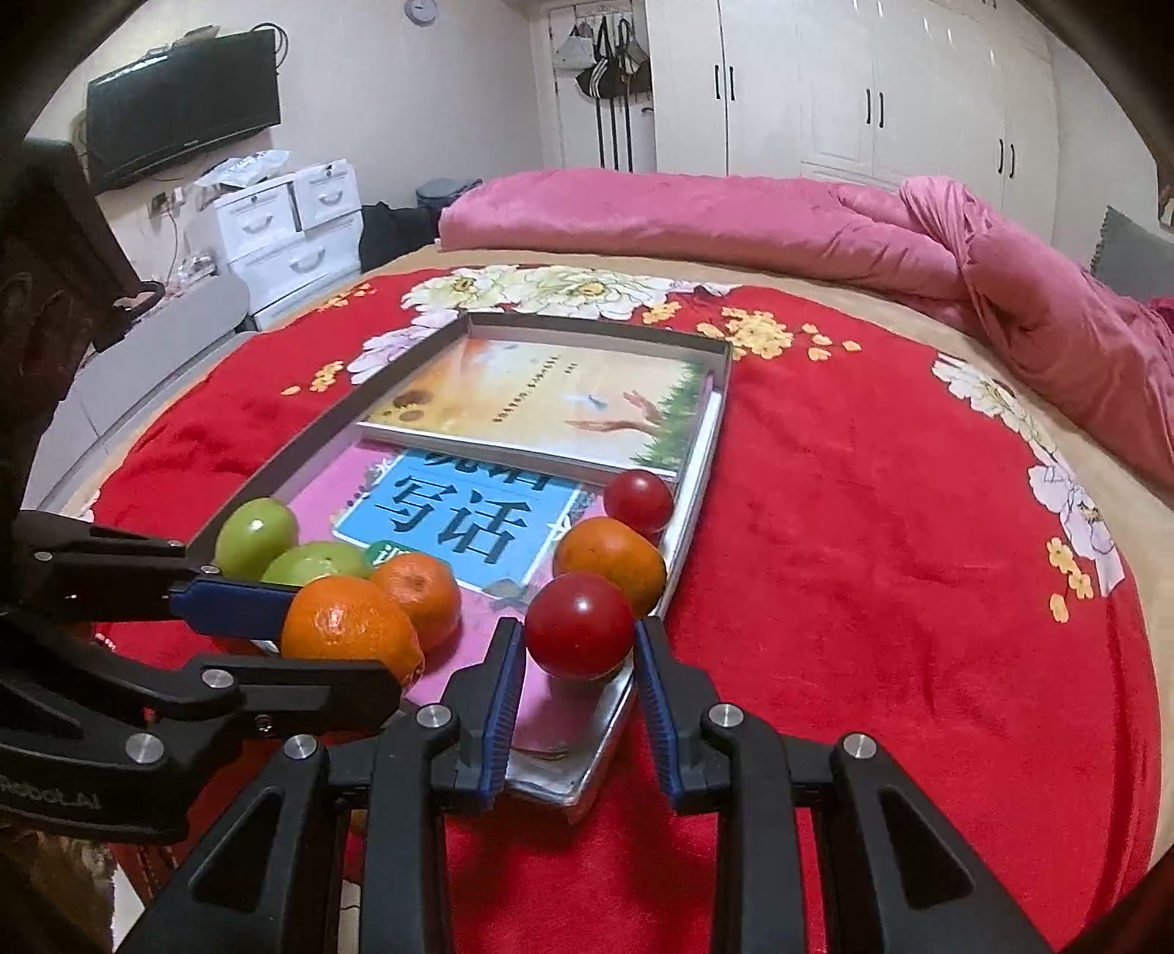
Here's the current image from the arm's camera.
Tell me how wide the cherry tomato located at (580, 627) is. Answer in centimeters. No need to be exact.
about 3 cm
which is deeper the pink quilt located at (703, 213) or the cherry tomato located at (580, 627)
the pink quilt
